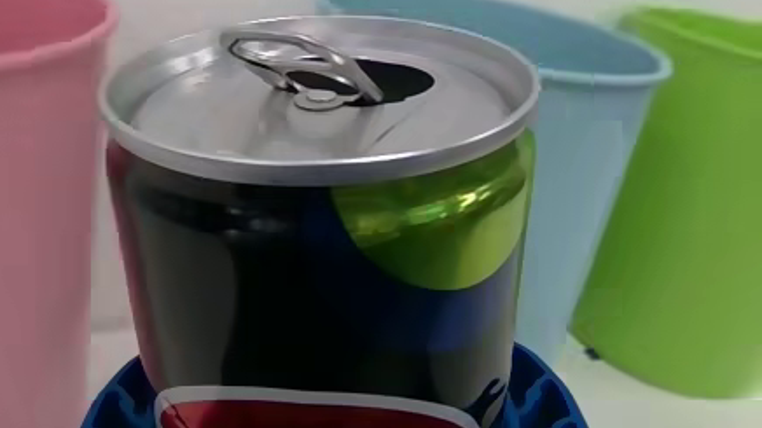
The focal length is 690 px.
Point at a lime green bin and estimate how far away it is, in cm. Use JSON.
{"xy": [678, 273], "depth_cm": 41.7}
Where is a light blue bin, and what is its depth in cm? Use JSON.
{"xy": [595, 98], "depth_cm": 25.2}
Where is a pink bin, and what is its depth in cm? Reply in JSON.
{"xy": [9, 75], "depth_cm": 16.8}
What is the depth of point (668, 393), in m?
0.44
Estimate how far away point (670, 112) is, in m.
0.41
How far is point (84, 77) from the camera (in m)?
0.20
